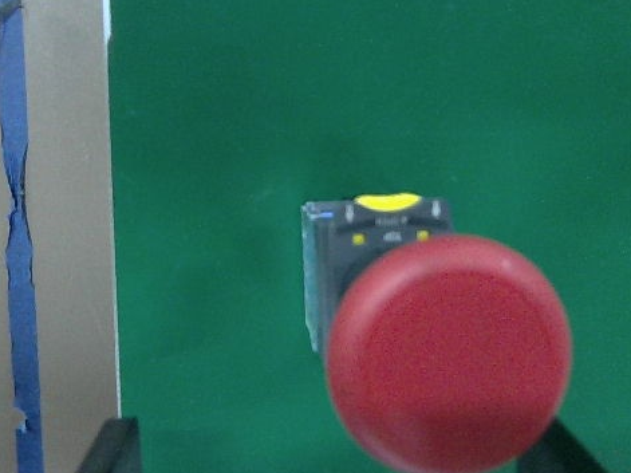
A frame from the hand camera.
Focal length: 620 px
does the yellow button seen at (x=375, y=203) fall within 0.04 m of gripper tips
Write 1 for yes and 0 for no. 0
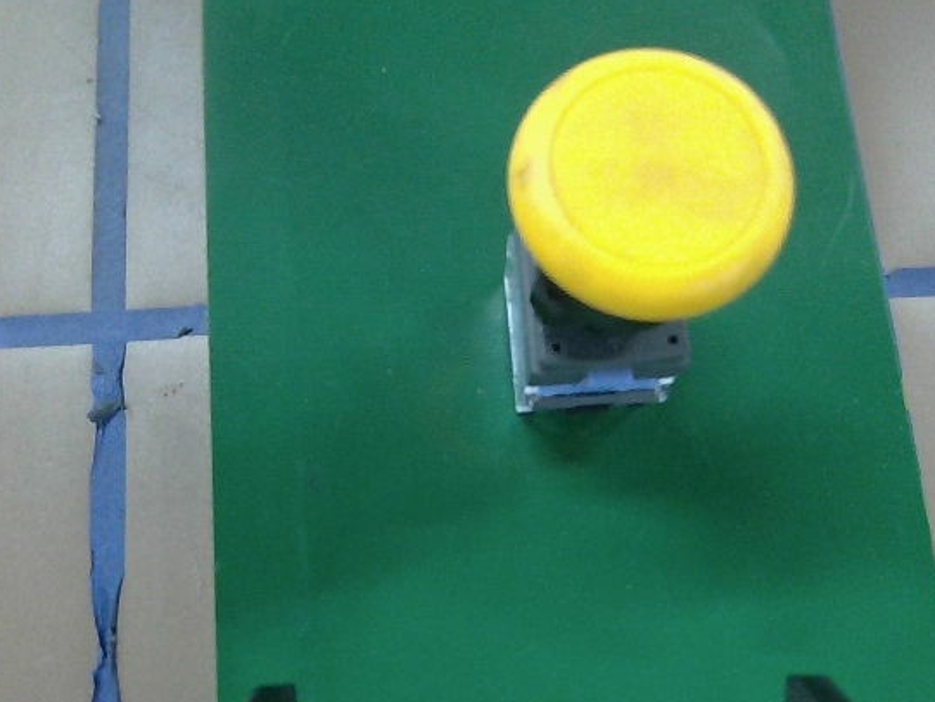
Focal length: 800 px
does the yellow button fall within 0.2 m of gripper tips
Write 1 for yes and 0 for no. 1
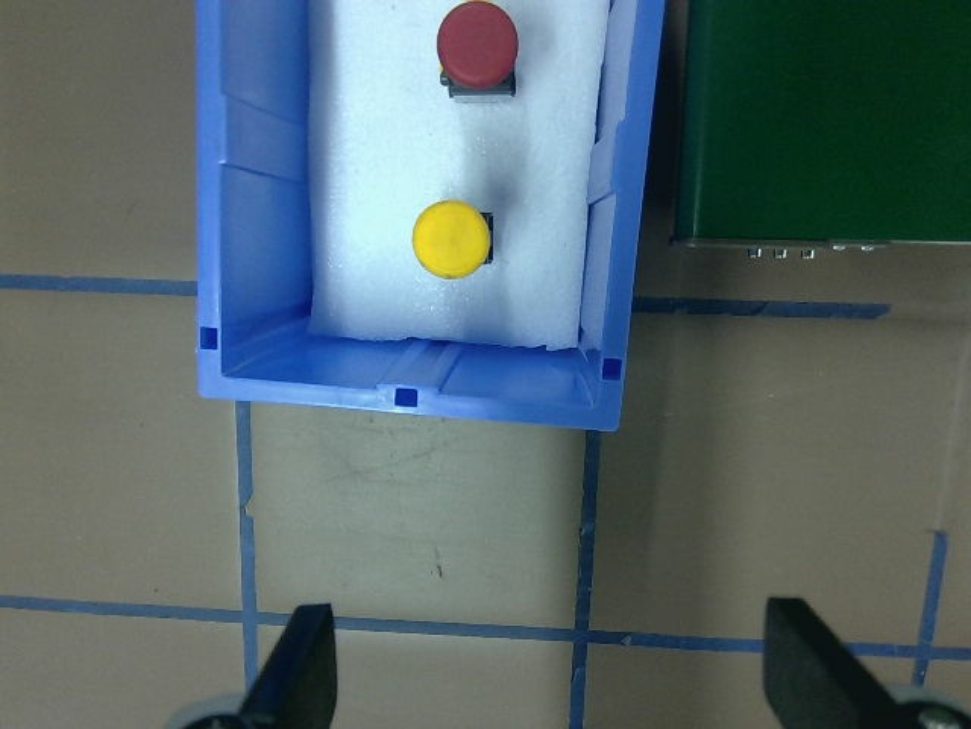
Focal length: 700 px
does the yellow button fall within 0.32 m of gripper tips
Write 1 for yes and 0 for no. 1
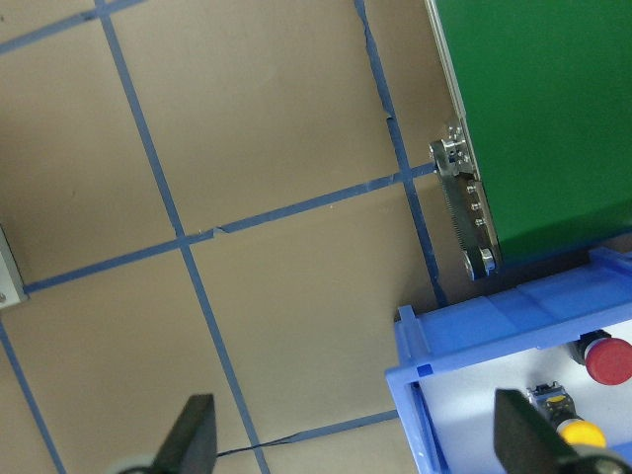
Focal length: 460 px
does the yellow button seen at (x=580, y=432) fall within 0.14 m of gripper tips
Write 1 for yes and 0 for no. 0
